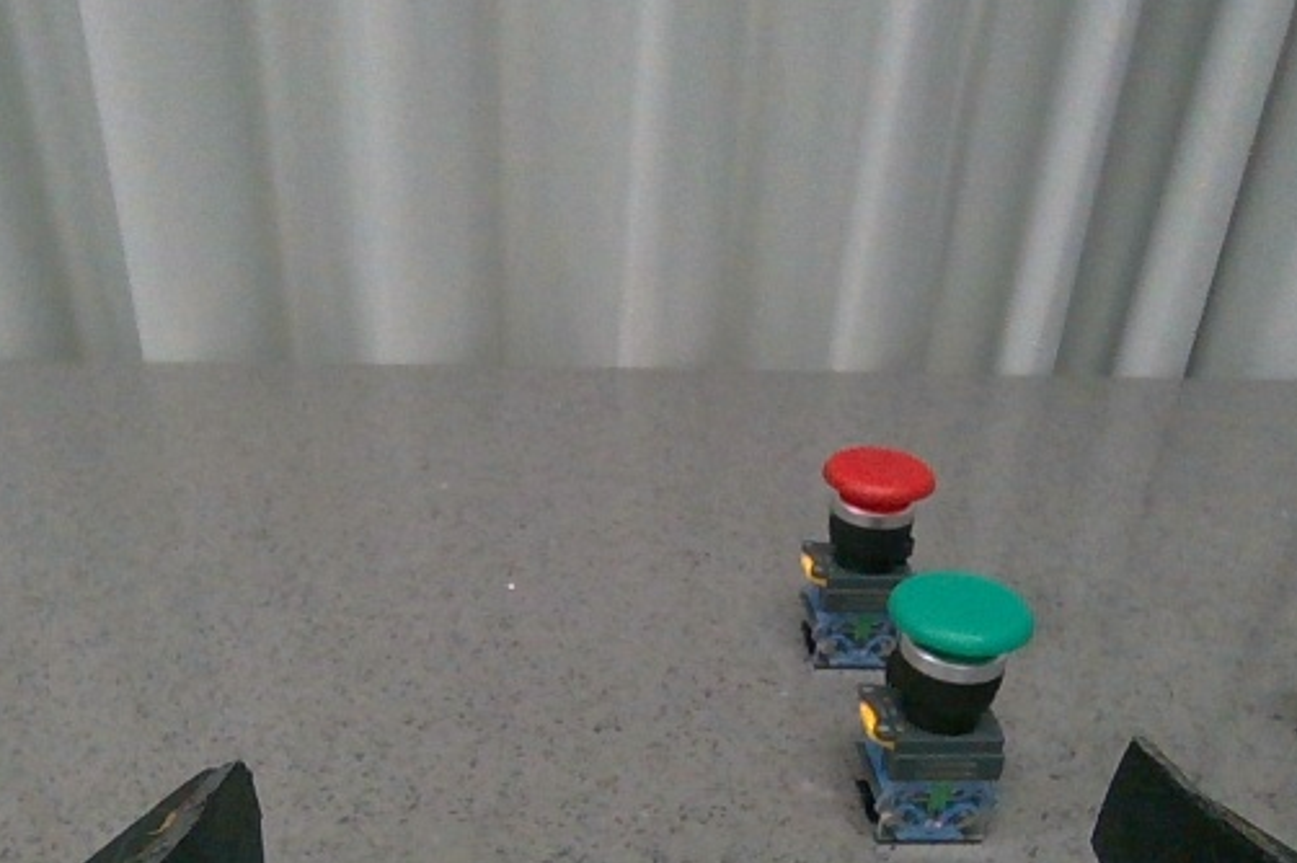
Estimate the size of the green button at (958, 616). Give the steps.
Actual size: about 3.6 cm
Opposite edges: (892, 616), (1032, 616)
Apparent size = 1032 - 892 = 140 px
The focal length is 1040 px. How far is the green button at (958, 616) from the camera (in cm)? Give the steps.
Depth = focal length * actual size / apparent size = 1040 * 3.6 / 140 = 26.7 cm
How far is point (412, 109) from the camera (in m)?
0.610
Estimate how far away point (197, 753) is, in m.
0.336
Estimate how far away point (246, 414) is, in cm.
59.8
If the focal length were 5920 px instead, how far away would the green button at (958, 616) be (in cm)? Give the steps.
Depth = focal length * actual size / apparent size = 5920 * 3.6 / 140 = 152.2 cm
